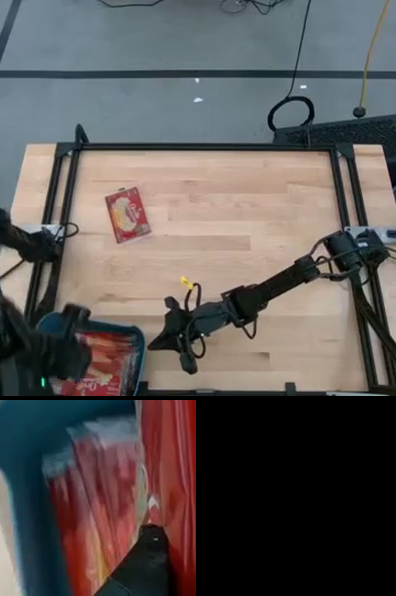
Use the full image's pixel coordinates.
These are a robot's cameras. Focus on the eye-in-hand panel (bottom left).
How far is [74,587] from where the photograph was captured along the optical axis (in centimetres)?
33.9

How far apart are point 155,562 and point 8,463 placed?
0.752 ft

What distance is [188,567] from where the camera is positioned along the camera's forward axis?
0.08 metres

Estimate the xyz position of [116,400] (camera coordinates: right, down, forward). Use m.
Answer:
(0.013, -0.069, 0.294)

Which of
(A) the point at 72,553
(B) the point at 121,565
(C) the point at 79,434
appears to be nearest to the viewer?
(B) the point at 121,565

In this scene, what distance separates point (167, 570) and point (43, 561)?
26.6cm

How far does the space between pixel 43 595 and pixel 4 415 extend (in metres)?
0.14

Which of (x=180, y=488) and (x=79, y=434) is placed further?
(x=79, y=434)

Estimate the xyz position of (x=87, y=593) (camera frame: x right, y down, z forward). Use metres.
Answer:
(-0.007, 0.073, 0.327)

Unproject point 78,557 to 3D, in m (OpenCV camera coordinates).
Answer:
(-0.014, 0.045, 0.330)

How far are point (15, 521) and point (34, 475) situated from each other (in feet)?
0.17

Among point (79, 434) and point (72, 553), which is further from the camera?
point (72, 553)

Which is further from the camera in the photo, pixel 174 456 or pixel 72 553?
pixel 72 553

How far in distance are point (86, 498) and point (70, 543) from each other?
4.3 cm

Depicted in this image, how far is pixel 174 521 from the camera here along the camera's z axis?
0.289 feet

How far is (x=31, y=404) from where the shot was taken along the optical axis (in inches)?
10.84

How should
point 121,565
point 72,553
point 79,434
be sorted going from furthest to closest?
point 72,553
point 79,434
point 121,565

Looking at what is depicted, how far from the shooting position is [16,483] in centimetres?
30.5

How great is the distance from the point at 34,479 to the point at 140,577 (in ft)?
0.88

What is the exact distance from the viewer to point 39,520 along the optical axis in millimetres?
337

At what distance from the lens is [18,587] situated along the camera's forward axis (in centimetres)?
37.6

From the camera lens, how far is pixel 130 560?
0.266 ft

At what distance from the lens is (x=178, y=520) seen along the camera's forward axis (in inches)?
3.41
